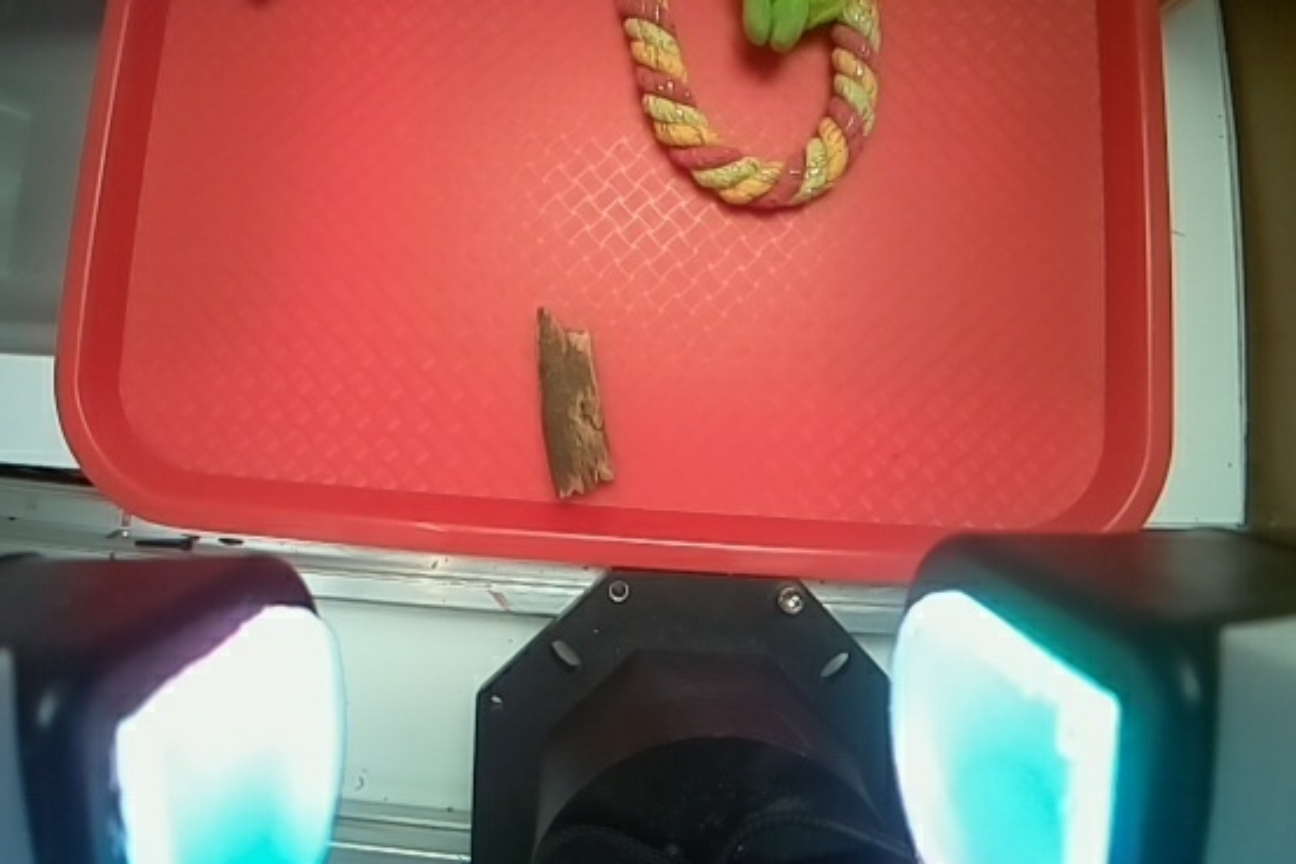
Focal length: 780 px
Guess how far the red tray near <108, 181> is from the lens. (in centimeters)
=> 29.1 centimeters
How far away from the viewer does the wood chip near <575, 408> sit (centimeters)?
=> 27.1 centimeters
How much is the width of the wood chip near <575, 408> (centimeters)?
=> 2.0 centimeters
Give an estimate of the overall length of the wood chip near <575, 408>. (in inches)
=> 2.4 inches
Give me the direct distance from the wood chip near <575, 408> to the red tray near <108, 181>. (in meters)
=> 0.201 meters
